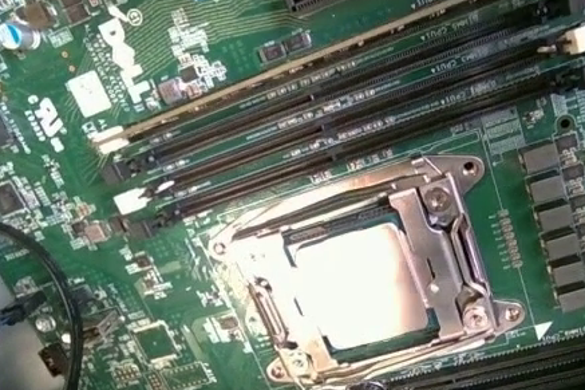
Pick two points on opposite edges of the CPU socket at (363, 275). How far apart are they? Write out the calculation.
True size ≈ 8.3 cm
Edge pixels: (255, 307), (475, 244)
Apparent size = √((475 - 255)² + (307 - 244)²) = 229 px
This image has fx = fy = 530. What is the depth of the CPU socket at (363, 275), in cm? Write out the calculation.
Depth = focal length × true size / apparent size = 530 × 8.3 / 229 = 19.2 cm
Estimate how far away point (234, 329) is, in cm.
20.9
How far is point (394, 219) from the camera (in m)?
0.18
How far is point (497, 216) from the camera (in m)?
0.18
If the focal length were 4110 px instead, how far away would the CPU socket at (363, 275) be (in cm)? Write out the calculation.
Depth = focal length × true size / apparent size = 4110 × 8.3 / 229 = 149.0 cm
